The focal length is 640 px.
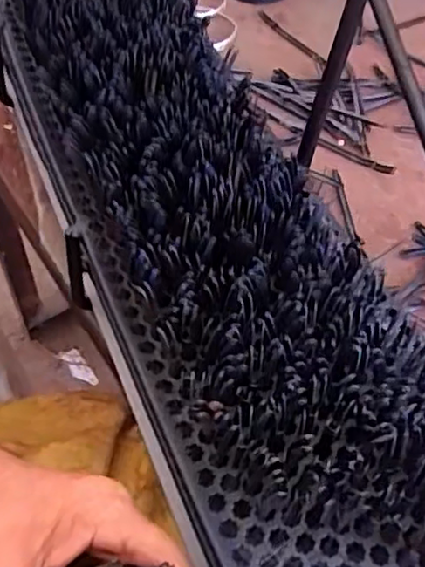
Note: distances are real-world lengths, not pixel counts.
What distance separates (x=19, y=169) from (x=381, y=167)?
0.295 m

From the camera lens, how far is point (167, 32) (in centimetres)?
41.8

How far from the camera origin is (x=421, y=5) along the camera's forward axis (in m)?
0.682

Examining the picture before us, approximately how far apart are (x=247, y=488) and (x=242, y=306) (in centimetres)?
8.0

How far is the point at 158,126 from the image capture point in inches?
14.46

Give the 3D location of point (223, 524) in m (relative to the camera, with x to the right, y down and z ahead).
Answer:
(0.006, 0.101, 0.282)

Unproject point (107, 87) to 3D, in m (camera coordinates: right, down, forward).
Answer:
(-0.062, -0.119, 0.380)

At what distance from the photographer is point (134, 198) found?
1.103 ft

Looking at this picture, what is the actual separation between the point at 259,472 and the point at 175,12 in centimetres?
31.5

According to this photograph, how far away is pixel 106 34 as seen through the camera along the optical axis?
412 millimetres

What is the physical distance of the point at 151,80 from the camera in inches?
15.37

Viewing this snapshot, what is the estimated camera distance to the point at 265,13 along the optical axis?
2.083ft

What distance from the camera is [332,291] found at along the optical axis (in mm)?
307

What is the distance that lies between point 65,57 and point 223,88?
0.339 ft

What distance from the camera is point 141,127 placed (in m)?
0.365

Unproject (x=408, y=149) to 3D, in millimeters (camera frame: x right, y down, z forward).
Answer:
(173, -119, 542)
